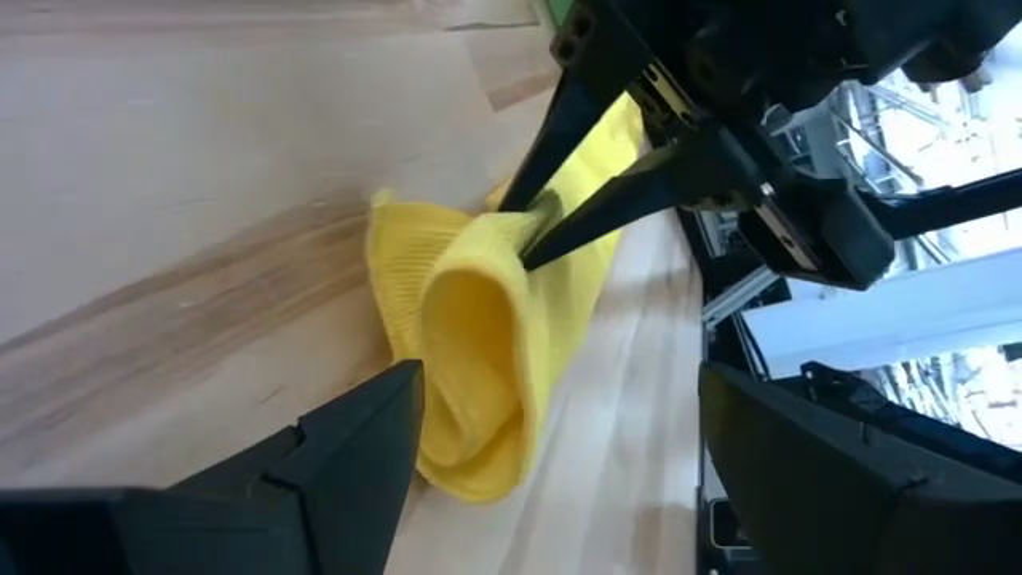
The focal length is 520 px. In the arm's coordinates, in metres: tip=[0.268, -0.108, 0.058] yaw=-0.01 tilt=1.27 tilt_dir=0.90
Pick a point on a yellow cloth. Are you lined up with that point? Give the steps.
Yellow cloth: pixel (487, 320)
Spot straight below the gripper: (355, 417)
Gap right in the picture: about 0.010 m
Gap up in the picture: about 0.025 m
Picture right, in the arm's axes = (cos(yaw), sin(yaw)) = (cos(-0.01), sin(-0.01)) = (1.000, -0.010)
Picture up, in the arm's axes = (-sin(yaw), cos(yaw)) = (0.010, 1.000)
Move = gap right * picture right + gap up * picture up = 0.010 * (1.000, -0.010) + 0.025 * (0.010, 1.000) = (0.010, 0.025) m
New position = tip + move = (0.268, -0.108) + (0.010, 0.025) = (0.278, -0.083) m
Distance to move = sqrt(0.010^2 + 0.025^2) = 0.027 m
Lined up (within 0.02 m)? 0.027 >= 0.02, so no
